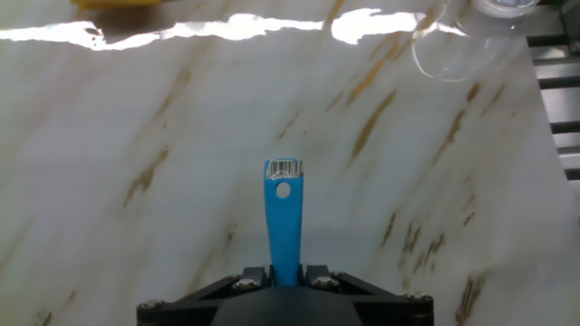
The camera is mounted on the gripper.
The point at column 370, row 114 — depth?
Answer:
34.0 cm
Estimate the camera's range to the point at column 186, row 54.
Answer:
34.8 cm
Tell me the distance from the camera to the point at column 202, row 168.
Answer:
32.7 cm
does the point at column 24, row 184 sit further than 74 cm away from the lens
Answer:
No
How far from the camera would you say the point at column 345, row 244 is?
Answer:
31.6 cm
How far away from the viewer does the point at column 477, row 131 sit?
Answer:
33.9 cm
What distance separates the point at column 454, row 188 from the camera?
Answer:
32.8 cm
